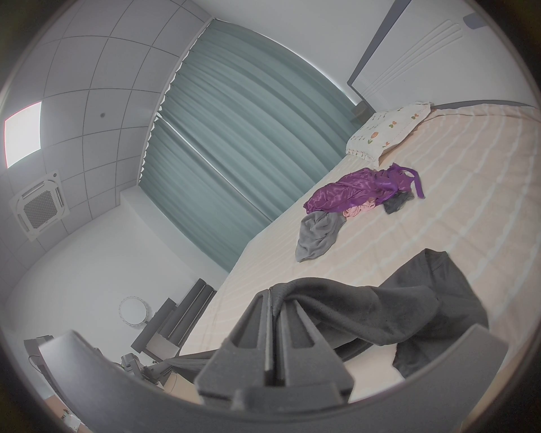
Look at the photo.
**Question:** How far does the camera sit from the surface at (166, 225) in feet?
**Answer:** 8.2

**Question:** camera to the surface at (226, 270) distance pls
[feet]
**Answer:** 9.2

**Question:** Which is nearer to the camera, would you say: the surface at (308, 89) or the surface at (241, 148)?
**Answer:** surface at (308, 89)

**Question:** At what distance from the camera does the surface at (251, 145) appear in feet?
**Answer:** 5.2

